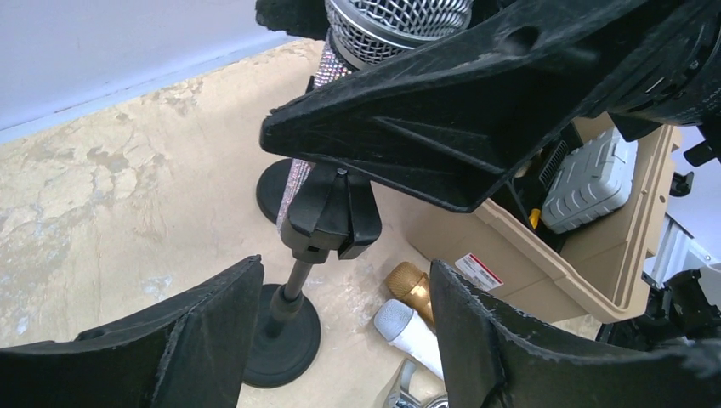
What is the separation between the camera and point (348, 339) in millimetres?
430

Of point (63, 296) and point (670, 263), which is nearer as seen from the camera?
point (63, 296)

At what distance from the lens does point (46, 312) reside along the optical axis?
0.35 m

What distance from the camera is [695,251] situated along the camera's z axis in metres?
0.71

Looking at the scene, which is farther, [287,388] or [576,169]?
[576,169]

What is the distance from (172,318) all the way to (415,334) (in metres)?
0.36

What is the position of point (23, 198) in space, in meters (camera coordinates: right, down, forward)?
(-0.375, -0.010, 0.395)

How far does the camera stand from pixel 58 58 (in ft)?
1.40

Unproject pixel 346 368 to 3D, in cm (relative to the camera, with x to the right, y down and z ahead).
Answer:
(-2.2, 18.3, 41.4)

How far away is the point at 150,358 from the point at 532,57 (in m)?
0.11

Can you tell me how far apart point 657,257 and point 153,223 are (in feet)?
2.74

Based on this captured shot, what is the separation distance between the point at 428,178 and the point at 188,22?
21.11 inches

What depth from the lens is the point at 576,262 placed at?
19.23 inches

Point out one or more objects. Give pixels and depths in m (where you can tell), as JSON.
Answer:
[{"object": "gold microphone", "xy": [412, 285], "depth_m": 0.444}, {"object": "white microphone", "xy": [400, 327], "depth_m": 0.410}, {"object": "stand", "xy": [293, 289]}, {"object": "open tan case", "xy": [545, 256], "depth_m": 0.358}]

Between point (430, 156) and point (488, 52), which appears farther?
point (430, 156)

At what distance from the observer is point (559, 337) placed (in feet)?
0.24

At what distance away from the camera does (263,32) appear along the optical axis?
2.073 feet

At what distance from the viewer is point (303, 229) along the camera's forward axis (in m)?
0.14
